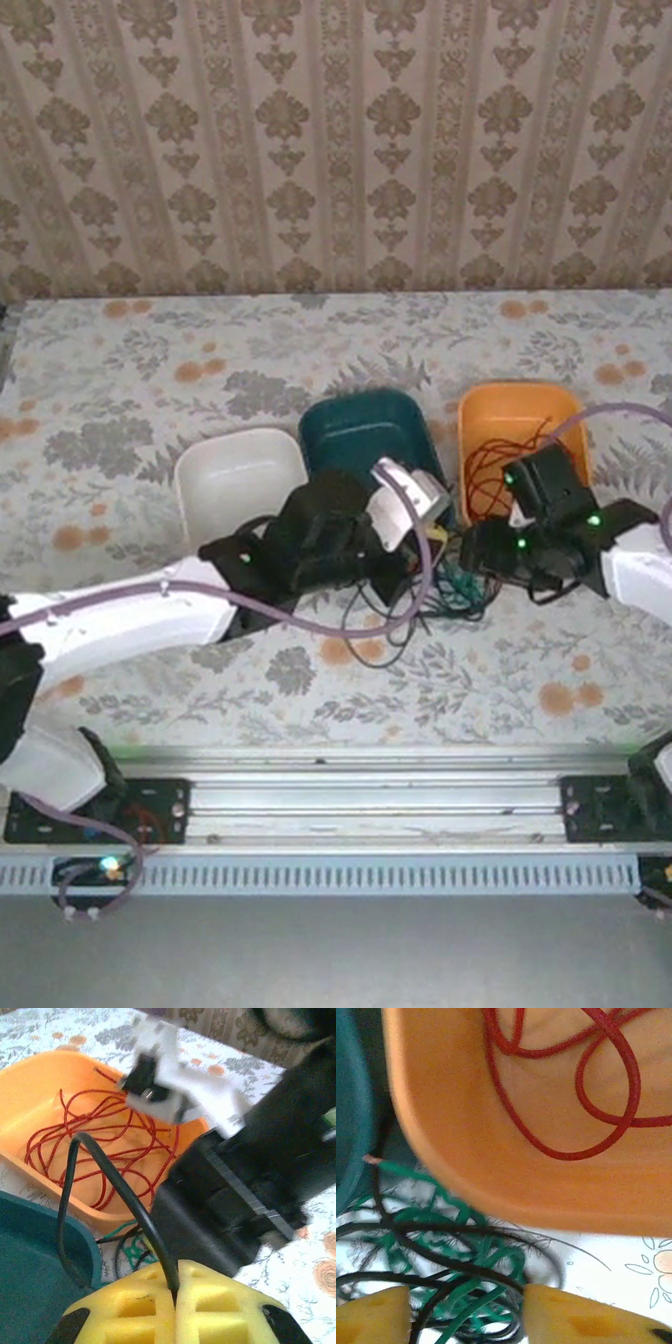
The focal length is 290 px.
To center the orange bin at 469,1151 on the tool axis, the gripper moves 0 cm to the right and 4 cm up.
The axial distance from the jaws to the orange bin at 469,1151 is 3 cm.
